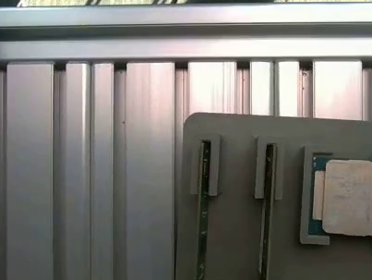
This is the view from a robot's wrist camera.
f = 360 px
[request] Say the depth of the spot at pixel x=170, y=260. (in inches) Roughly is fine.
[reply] The spot at pixel x=170, y=260 sits about 9 inches away.
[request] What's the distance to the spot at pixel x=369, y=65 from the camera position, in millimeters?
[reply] It's roughly 227 millimeters from the lens.
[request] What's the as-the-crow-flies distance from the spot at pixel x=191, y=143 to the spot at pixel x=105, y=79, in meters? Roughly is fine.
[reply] Around 0.07 meters, point to point.
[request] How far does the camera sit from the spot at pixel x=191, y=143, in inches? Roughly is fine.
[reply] I'd say 9 inches.
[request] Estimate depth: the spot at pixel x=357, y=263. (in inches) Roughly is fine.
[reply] Close to 8 inches.
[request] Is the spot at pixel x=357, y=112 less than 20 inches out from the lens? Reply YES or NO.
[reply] YES
